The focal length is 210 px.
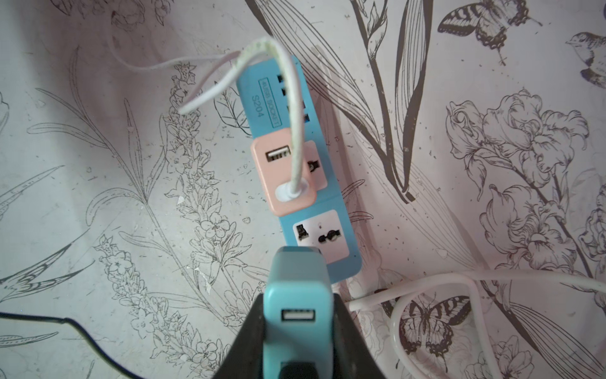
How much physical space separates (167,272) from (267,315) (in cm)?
14.7

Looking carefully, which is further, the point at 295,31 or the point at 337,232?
the point at 295,31

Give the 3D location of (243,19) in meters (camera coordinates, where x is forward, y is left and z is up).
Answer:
(0.183, 0.046, 0.133)

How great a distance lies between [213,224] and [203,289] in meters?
0.053

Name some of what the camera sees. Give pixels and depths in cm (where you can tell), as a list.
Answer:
- white cord (297, 131)
- power strip (256, 98): 15.3 cm
- light-blue charger (295, 296): 7.5 cm
- peach charger (265, 177): 10.7 cm

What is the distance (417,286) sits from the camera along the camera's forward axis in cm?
17.9

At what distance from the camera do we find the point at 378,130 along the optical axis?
187 mm

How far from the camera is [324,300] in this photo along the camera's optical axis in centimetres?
7.5

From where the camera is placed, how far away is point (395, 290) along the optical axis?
0.179 metres

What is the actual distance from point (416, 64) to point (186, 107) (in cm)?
20.3

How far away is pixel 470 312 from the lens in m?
0.191

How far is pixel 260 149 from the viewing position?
0.352 feet

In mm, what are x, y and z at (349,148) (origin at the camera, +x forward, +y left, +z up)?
(186, -45, 31)

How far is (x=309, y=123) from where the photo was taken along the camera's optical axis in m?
0.155

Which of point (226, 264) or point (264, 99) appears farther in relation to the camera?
point (226, 264)

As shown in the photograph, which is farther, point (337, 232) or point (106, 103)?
point (106, 103)

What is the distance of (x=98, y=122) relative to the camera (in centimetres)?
17.8

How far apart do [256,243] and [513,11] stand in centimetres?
30.1
